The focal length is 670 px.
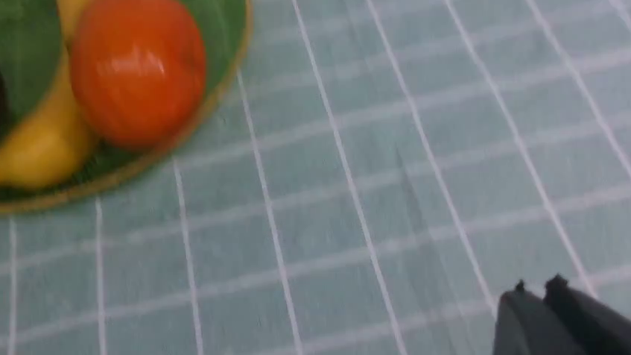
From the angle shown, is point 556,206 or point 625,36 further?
point 625,36

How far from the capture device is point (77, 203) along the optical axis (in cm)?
38.5

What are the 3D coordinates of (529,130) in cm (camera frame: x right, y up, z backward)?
(11.9, 2.6, -38.7)

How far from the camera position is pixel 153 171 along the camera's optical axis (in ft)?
1.289

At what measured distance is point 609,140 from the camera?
378 mm

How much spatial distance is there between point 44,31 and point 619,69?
37.6 cm

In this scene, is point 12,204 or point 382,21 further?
point 382,21

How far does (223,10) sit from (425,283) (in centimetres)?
22.0

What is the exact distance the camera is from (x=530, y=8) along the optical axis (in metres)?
0.441

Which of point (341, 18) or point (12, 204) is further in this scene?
point (341, 18)

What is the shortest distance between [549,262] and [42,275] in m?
0.265

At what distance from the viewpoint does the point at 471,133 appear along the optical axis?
0.389 m

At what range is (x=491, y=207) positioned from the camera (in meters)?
0.361

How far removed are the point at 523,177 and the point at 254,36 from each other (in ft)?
0.642

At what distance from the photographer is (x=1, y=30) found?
46.9 centimetres

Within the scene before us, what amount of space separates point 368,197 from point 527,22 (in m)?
0.162

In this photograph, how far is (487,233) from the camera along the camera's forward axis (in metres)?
0.354

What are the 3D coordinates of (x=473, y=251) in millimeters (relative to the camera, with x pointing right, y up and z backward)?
(80, -38, -348)

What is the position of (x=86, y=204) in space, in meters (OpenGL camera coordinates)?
(-0.132, -0.016, -0.383)

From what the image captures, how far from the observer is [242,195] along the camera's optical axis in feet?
1.245

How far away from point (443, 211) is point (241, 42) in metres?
0.155
